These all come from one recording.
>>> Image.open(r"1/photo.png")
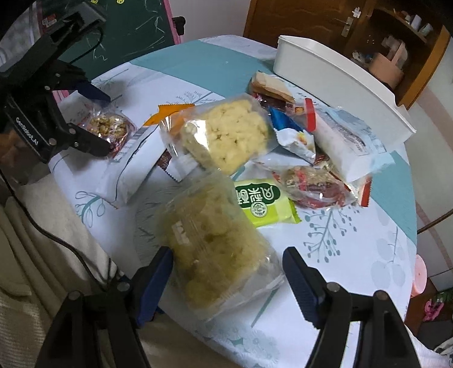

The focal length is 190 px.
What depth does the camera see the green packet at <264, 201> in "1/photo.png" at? ~5.7 inches.
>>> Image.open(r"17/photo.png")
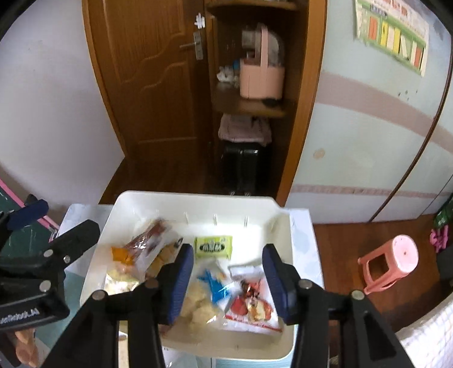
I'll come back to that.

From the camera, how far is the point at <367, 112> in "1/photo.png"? ~9.6 inches.
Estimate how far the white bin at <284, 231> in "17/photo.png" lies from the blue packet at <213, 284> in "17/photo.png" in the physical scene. ~5.5 inches.
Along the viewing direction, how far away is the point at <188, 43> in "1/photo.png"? ~15.5 inches.
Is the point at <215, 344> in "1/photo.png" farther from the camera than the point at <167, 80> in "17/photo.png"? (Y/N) N.
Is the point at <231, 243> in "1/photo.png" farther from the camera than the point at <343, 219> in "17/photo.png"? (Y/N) N.
